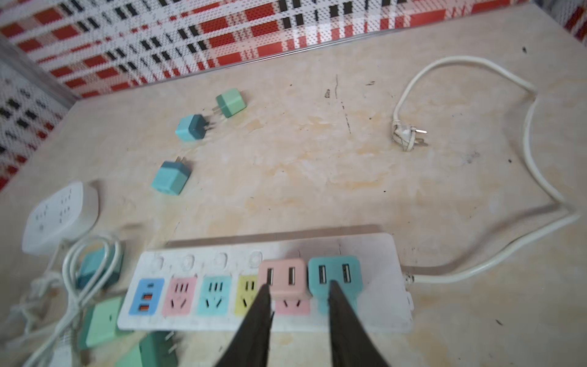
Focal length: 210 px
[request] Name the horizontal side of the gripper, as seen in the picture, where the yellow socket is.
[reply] left
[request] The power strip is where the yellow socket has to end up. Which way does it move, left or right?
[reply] right
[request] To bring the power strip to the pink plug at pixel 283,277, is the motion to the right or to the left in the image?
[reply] left
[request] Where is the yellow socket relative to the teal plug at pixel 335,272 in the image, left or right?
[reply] left
